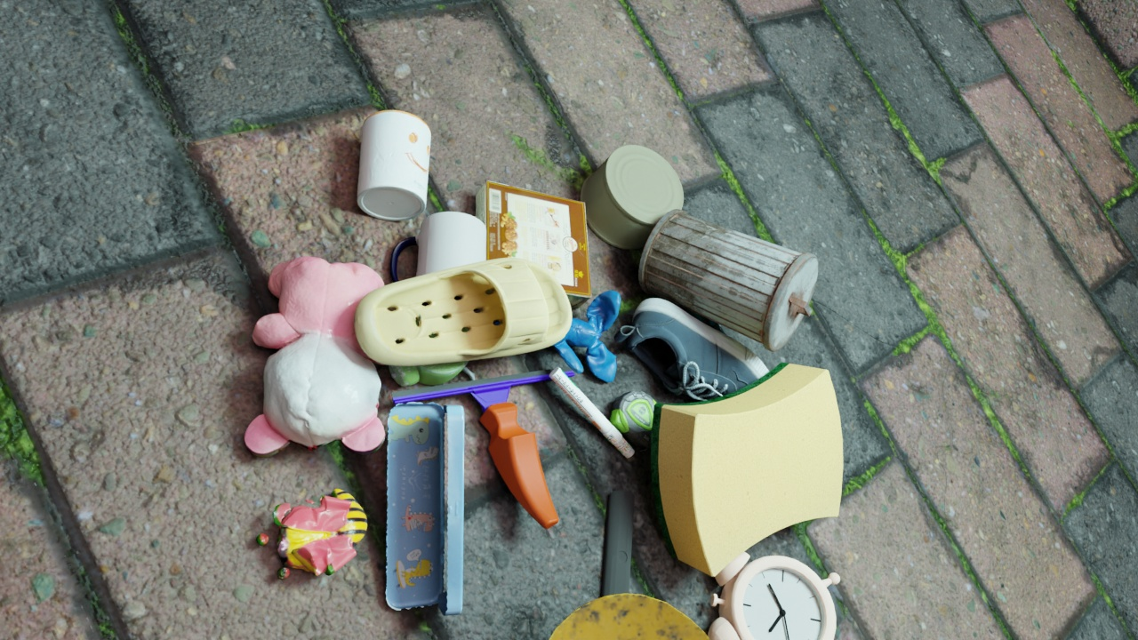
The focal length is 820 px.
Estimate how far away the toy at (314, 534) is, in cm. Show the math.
Edge pixels: (274, 524), (367, 524)
True size ≈ 9.2 cm
Apparent size = 367 - 274 = 93 px
Distance = focal length * true size / apparent size = 820 * 9.2 / 93 = 81.1 cm
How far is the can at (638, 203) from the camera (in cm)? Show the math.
Edge pixels: (594, 232), (667, 160)
True size ≈ 14.3 cm
Apparent size = sqrt((667 - 594)^2 + (232 - 160)^2) = 103 px
Distance = focal length * true size / apparent size = 820 * 14.3 / 103 = 113.8 cm
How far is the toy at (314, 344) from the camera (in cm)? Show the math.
Edge pixels: (312, 256), (312, 448)
True size ≈ 19.8 cm
Apparent size = 448 - 256 = 192 px
Distance = focal length * true size / apparent size = 820 * 19.8 / 192 = 84.6 cm
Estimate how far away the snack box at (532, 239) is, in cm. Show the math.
Edge pixels: (574, 200), (574, 307)
True size ≈ 13.7 cm
Apparent size = 307 - 200 = 107 px
Distance = focal length * true size / apparent size = 820 * 13.7 / 107 = 105.0 cm
